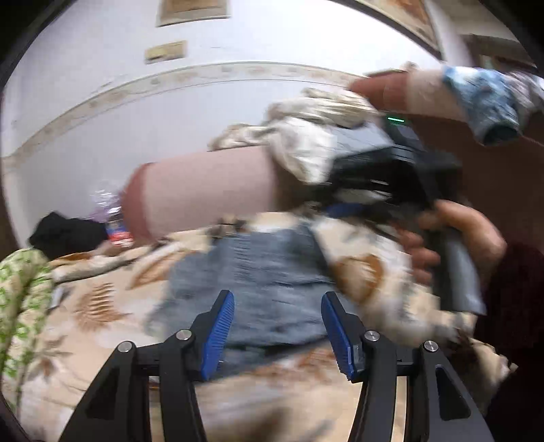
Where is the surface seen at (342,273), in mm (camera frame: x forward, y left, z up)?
(352, -120, -62)

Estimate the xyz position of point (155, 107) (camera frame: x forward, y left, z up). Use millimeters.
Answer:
(610, 475, 522)

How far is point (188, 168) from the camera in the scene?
567 mm

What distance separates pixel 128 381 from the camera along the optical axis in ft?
0.146

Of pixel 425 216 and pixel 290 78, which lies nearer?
pixel 425 216

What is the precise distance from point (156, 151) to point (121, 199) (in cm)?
28.4

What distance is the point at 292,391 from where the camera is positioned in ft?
0.557

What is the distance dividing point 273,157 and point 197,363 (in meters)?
0.636

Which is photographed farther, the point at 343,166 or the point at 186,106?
the point at 186,106

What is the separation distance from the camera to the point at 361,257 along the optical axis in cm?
38.2

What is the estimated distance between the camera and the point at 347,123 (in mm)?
574

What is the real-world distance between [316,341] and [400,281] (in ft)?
0.635

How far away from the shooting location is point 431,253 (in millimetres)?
134

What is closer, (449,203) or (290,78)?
(449,203)

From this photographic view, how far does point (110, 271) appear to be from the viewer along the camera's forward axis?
0.382 meters

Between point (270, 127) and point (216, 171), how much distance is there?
285 mm

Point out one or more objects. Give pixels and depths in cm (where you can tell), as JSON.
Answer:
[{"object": "plastic bottle", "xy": [112, 218], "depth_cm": 50.6}, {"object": "floral bedspread", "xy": [102, 306], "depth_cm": 27.8}, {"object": "pink bolster", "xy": [204, 190], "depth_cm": 55.5}, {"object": "green patterned cloth", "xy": [20, 299]}, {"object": "cream cloth", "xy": [306, 143], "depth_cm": 50.9}, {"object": "black garment", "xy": [65, 235]}]

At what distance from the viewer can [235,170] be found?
0.589 metres
